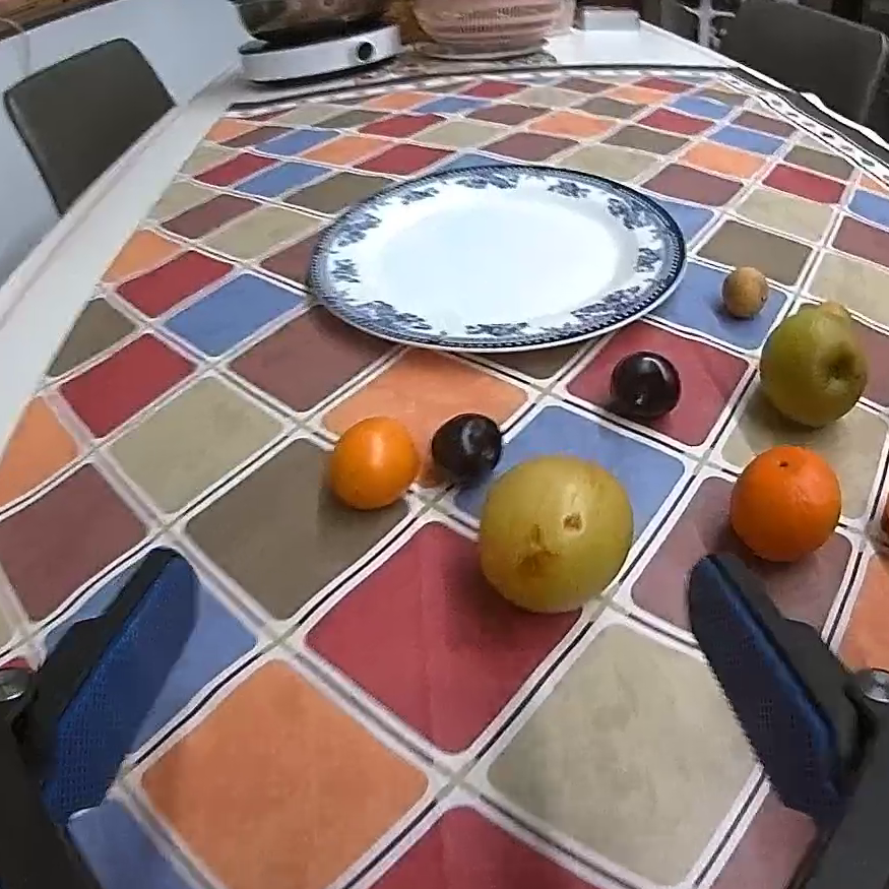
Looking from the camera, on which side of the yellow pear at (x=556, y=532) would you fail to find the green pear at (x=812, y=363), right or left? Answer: left
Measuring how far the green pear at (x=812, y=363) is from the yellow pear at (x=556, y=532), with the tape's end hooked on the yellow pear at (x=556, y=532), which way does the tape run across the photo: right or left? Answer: right
